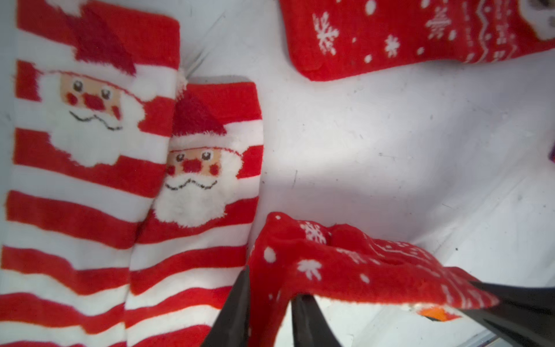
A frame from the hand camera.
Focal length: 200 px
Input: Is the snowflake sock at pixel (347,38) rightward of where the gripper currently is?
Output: Yes.
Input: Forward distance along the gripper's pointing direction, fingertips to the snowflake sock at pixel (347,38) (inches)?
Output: 3.4 in.
